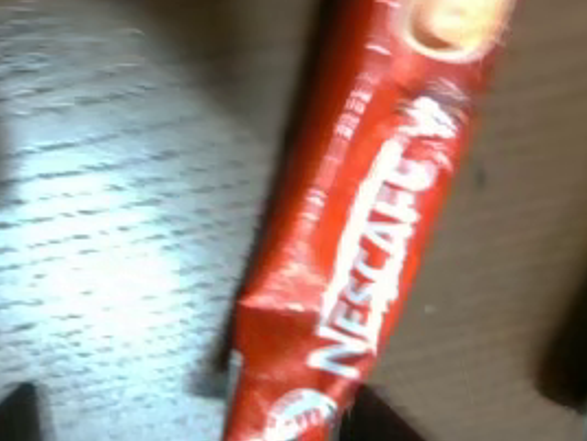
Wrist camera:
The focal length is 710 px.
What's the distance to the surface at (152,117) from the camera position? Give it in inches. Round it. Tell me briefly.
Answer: Estimated at 4 inches.
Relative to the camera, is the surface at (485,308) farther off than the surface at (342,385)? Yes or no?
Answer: Yes.
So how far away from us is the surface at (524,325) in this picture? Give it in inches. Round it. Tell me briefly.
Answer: Roughly 7 inches.
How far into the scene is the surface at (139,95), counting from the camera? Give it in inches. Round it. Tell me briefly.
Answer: Maybe 4 inches.
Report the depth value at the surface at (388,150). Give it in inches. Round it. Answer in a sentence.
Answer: The camera is 5 inches from the surface at (388,150).
